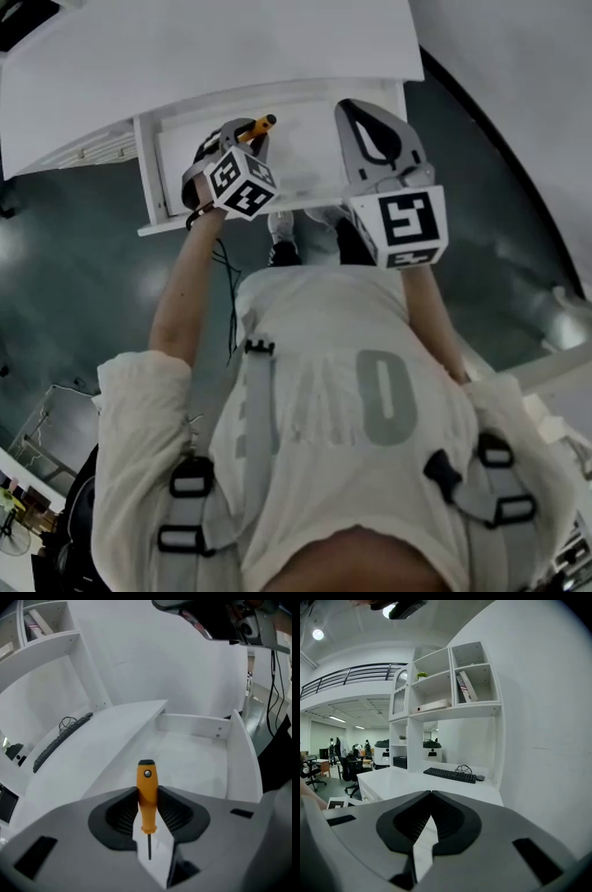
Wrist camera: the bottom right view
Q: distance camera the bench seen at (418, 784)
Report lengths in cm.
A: 52.2
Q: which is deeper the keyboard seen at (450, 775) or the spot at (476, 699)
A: keyboard seen at (450, 775)
